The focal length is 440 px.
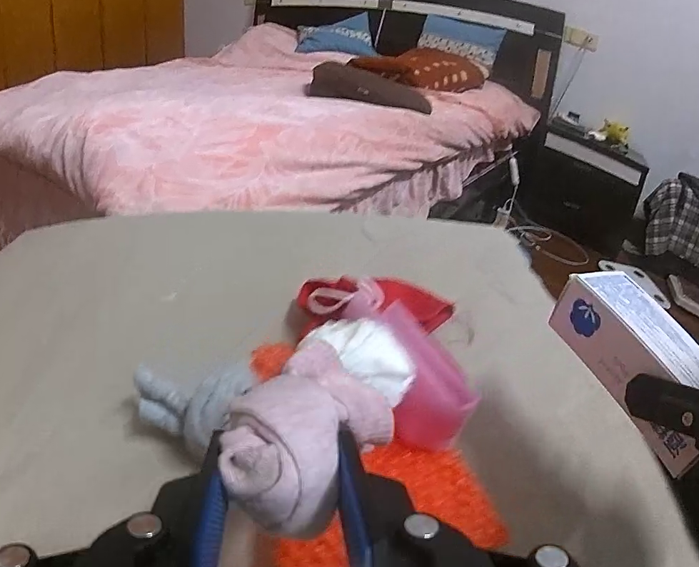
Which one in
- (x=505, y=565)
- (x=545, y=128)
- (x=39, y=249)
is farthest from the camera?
(x=545, y=128)

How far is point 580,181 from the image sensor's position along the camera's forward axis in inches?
68.08

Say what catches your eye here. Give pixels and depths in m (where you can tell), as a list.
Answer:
- rolled pale pink sock (288, 435): 0.102 m
- beige table (53, 328): 0.280 m
- grey sock (188, 399)
- pink bed (238, 150): 0.661 m

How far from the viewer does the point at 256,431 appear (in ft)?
0.342

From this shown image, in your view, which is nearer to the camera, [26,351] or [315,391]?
[315,391]

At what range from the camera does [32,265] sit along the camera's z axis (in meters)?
0.351

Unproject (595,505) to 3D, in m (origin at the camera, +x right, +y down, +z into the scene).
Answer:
(0.156, 0.125, 0.211)

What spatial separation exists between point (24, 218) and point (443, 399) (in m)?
1.056

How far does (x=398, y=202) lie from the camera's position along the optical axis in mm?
1017

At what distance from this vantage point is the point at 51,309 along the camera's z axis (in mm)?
300

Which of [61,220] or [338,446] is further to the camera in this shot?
[61,220]

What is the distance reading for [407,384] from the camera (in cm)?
18.4

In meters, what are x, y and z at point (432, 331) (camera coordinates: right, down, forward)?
(0.063, 0.036, 0.329)

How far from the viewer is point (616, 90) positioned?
1.749 meters

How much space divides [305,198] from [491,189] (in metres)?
1.134

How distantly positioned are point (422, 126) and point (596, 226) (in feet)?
3.907

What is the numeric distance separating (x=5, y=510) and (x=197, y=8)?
3.800m

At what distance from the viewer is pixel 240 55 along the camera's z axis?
220.0cm
